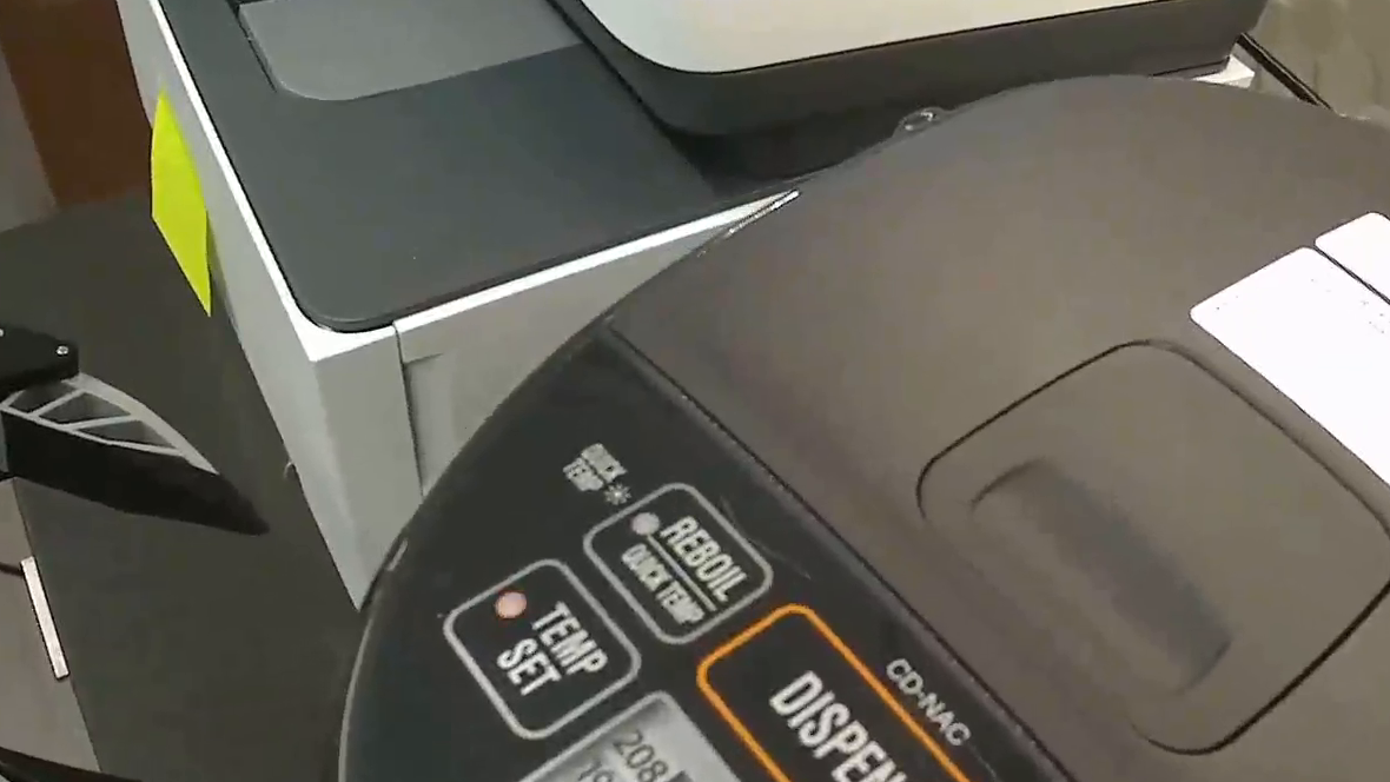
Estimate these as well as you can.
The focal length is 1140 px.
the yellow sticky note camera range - 46.3 centimetres
